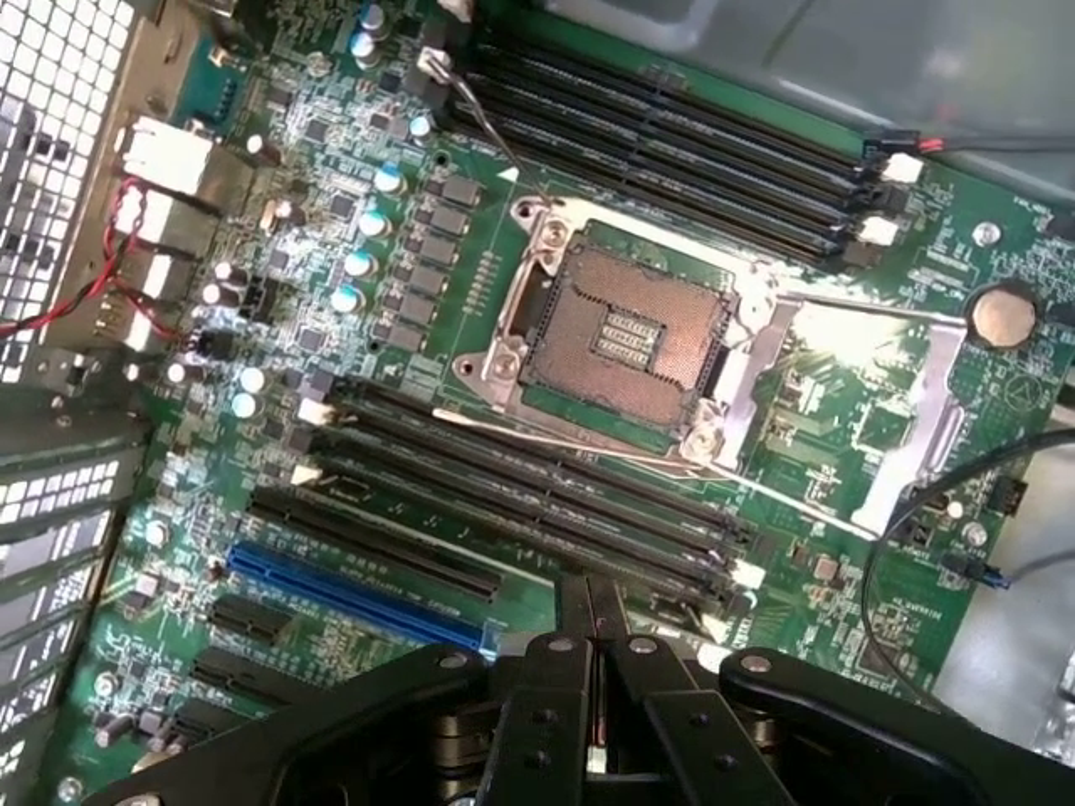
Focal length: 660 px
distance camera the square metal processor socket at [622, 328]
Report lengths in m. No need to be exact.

0.22

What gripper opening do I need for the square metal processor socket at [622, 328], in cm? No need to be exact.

6

